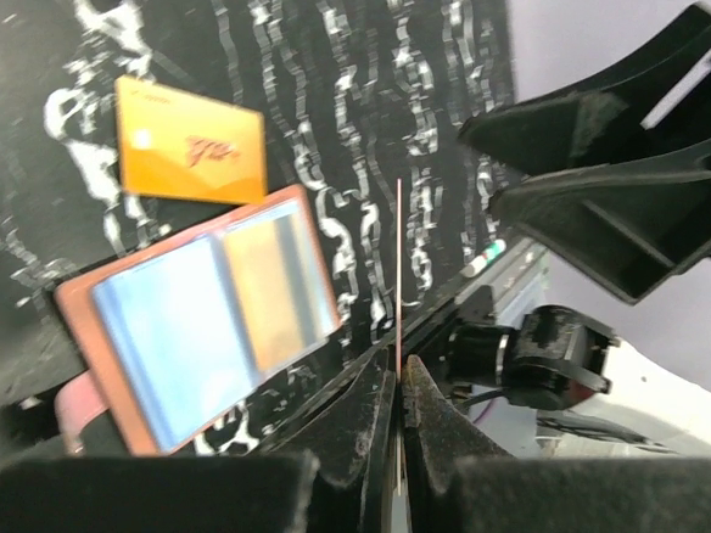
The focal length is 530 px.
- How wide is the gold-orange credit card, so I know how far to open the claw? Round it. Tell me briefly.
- The estimated width of the gold-orange credit card is 2 inches.
